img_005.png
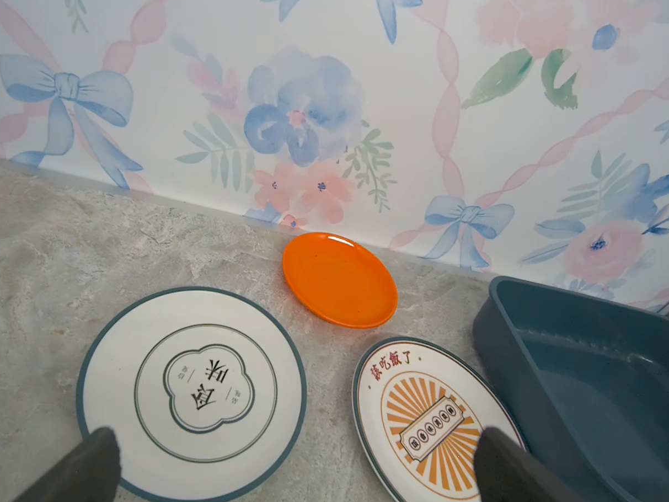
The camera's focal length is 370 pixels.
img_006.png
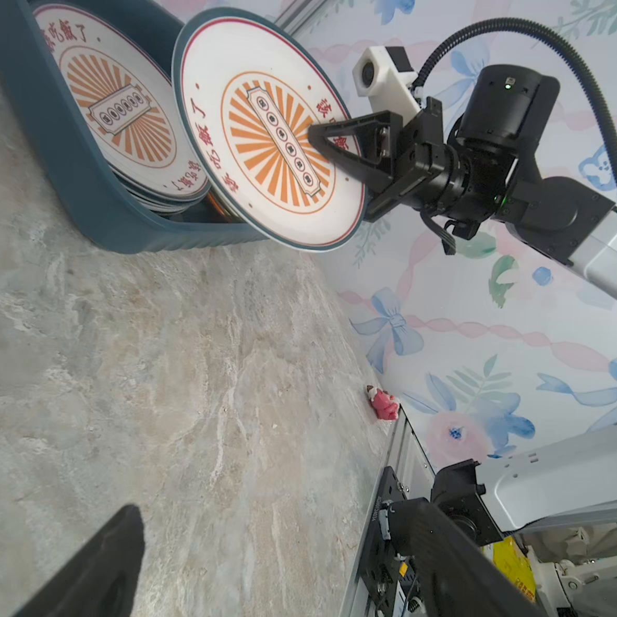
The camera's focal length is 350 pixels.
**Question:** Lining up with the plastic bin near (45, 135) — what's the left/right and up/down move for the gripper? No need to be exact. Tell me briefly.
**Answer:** Translate 168 mm left and 85 mm up.

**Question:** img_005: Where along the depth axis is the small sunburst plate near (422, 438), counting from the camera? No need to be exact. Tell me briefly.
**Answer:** Roughly 343 mm from the viewpoint.

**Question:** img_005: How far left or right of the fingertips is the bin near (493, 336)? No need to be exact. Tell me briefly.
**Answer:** 218 mm right, roughly.

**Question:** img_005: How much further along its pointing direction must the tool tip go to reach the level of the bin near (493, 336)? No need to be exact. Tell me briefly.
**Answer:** 262 mm in the pointing direction.

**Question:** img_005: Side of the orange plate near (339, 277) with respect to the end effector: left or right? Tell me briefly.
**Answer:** From what I can see, right.

